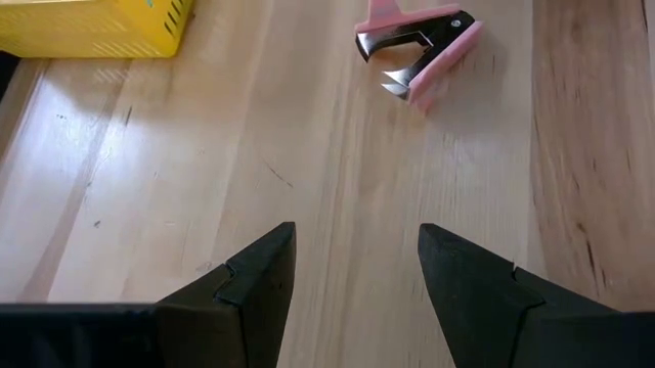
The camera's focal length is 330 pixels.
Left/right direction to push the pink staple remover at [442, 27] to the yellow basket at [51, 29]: left.
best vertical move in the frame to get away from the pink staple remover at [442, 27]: down
